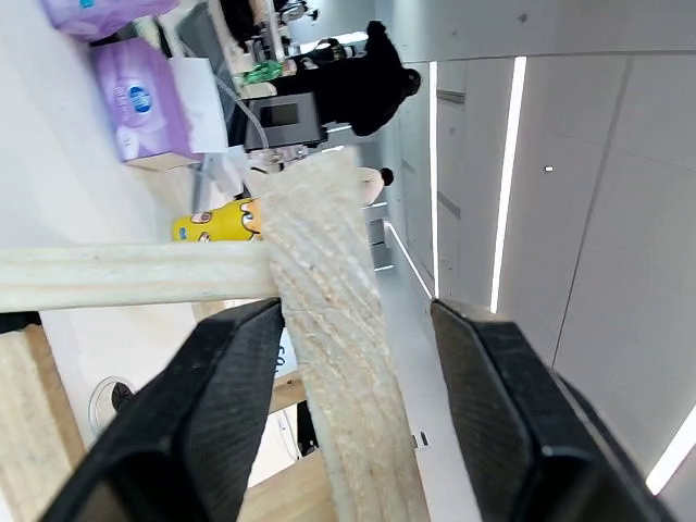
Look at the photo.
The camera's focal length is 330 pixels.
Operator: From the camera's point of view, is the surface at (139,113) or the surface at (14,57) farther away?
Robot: the surface at (139,113)
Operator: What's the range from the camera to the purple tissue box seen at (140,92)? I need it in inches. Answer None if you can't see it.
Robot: Its depth is about 14.4 inches.
